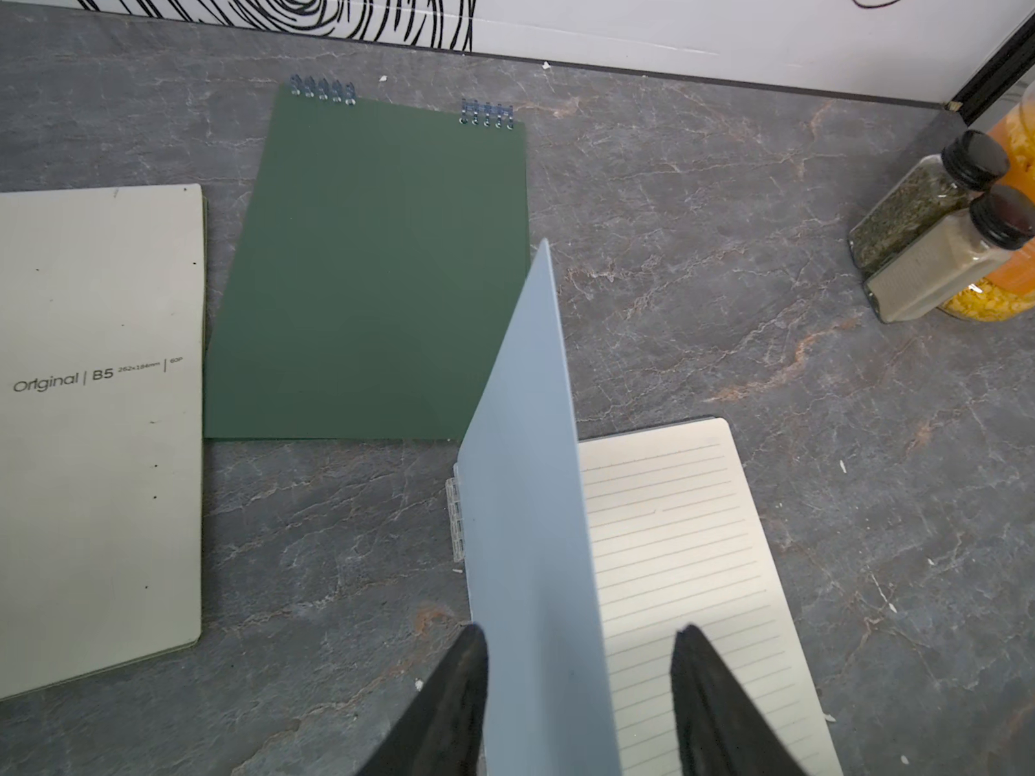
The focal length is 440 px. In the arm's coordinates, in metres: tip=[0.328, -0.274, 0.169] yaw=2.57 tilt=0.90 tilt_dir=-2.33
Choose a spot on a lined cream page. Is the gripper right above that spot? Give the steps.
Lined cream page: at (679, 538)
Where the gripper would land: (583, 638)
Gap right in the image ≈ 0.101 m
Gap up in the image ≈ 0.037 m
Image right, in the arm's axes = (cos(yaw), sin(yaw)) = (cos(2.57), sin(2.57)) = (-0.841, 0.541)
Image up, in the arm's axes = (-sin(yaw), cos(yaw)) = (-0.541, -0.841)
Move = gap right × image right + gap up × image up = 0.101 × (-0.841, 0.541) + 0.037 × (-0.541, -0.841) = (-0.105, 0.024) m
Goal = tip + move = (0.328, -0.274) + (-0.105, 0.024) = (0.223, -0.250) m
Distance to move = √((-0.105)² + 0.024²) = 0.108 m
Lined up (within 0.02 m)? 0.108 ≥ 0.02, so no
